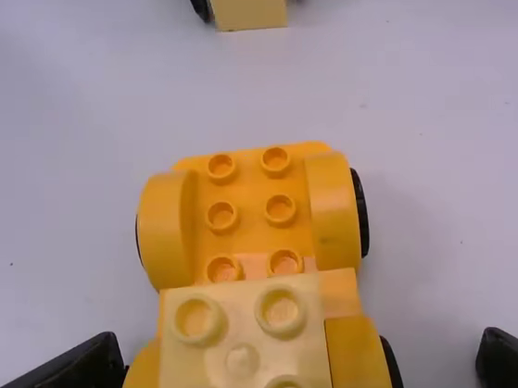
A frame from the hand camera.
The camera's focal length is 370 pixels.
Laterally, the yellow block located at (361,381) lies away from the gripper tips by 12mm to the right.
